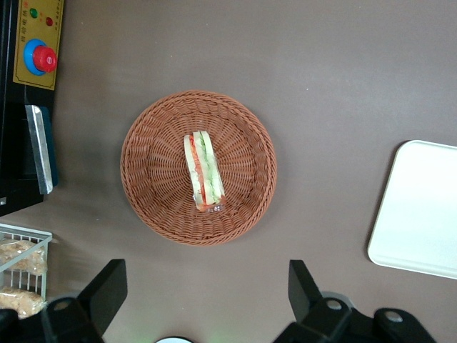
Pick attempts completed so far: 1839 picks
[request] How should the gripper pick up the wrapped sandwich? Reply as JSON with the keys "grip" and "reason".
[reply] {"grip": "Close gently across its narrow sides and lift slowly", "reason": "It is soft and could be squashed"}
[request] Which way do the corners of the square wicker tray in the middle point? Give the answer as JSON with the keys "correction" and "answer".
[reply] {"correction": "The wicker tray is round, not square", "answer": "It has no corners"}
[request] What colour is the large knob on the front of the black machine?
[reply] The knob is red with a blue ring around it.
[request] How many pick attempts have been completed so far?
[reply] 1839 picks
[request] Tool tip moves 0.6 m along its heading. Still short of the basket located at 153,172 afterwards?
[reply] no
